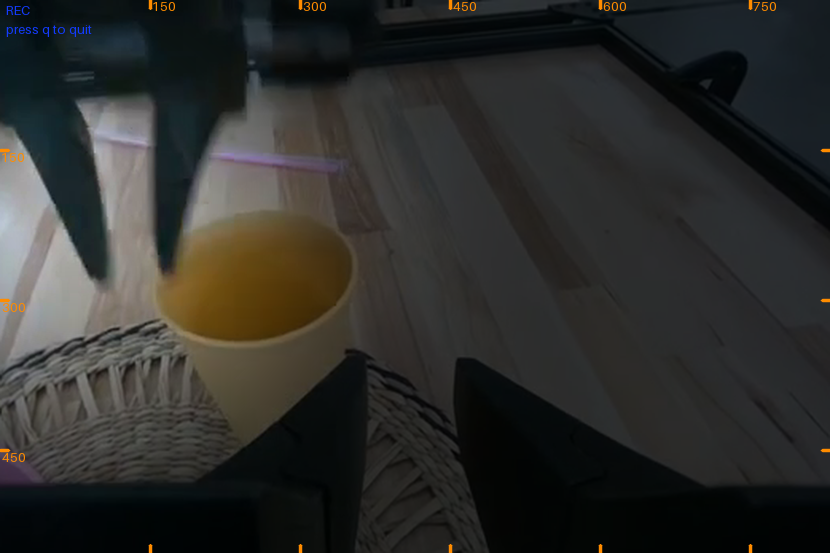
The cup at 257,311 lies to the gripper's left.
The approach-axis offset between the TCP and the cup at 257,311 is 5.2 inches.
